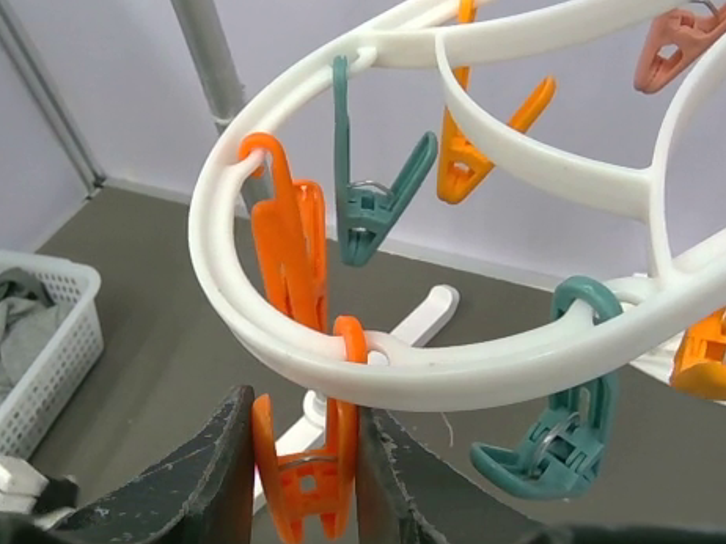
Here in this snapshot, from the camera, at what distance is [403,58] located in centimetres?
17.8

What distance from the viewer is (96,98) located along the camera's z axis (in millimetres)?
883

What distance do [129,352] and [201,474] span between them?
68.3 cm

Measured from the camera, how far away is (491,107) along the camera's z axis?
0.609 m

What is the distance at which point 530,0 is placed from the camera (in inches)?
20.83

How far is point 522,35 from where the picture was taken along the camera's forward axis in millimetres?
168

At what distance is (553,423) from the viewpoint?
0.119m

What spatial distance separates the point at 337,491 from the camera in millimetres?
137

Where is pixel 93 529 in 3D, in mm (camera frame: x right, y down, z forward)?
(-30, 29, 65)

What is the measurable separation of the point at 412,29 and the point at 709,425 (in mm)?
519

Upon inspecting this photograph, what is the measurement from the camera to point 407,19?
0.596ft

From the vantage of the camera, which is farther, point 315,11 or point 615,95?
point 315,11

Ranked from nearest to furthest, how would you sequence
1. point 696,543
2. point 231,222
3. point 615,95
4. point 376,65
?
point 696,543 < point 231,222 < point 376,65 < point 615,95

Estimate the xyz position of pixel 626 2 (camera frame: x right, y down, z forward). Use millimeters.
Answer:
(66, -67, 163)

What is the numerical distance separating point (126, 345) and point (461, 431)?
0.413 m

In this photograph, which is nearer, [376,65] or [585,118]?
[376,65]

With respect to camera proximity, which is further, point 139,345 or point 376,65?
point 139,345

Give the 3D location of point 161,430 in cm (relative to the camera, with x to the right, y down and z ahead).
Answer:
(-21.5, 16.8, 63.4)

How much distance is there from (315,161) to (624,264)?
0.372 meters

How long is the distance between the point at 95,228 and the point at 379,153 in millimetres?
467

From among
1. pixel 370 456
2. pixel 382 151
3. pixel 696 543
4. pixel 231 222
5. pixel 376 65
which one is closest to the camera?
pixel 696 543

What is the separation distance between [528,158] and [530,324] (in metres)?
0.551

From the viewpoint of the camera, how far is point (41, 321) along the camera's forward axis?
0.682 meters
